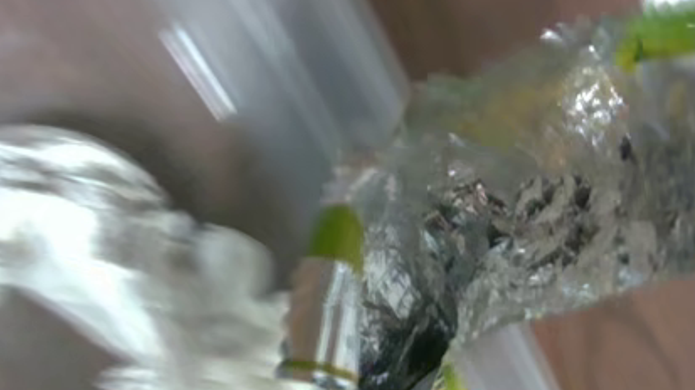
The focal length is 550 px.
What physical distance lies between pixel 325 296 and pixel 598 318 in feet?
0.851

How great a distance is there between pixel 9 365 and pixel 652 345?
0.344 metres

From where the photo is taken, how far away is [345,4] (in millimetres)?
222

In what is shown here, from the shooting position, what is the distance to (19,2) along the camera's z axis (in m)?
0.168

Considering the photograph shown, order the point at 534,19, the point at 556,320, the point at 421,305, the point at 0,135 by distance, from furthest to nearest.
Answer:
the point at 556,320
the point at 534,19
the point at 0,135
the point at 421,305

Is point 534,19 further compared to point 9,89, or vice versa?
point 534,19

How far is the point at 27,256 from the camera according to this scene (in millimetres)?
172

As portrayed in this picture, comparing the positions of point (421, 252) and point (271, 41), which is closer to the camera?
point (421, 252)

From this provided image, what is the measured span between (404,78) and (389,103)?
0.043 feet

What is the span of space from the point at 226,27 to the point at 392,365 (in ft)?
0.465

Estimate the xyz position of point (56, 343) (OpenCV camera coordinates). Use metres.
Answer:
(-0.100, 0.051, 0.178)

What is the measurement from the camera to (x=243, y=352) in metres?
0.195

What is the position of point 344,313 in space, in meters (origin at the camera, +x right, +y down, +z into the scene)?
(-0.001, 0.022, 0.102)

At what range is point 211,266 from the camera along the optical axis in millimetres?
194

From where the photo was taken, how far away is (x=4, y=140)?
16.8 centimetres

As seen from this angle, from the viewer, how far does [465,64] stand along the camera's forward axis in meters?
0.253

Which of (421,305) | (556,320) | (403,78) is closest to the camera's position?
(421,305)

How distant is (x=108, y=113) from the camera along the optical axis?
182 millimetres

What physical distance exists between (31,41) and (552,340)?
27.6cm

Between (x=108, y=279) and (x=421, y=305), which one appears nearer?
(x=421, y=305)

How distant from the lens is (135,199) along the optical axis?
18.7cm

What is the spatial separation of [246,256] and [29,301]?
0.243ft

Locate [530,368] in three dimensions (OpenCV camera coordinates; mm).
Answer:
(97, 93, 289)
